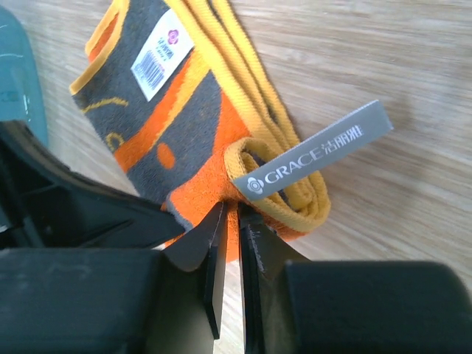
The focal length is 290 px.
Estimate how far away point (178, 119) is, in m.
0.187
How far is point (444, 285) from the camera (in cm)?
3.2
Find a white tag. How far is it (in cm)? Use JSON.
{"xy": [167, 44], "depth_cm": 17.7}
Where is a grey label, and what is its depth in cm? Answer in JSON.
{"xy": [367, 123], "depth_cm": 9.9}
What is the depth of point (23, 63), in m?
0.351
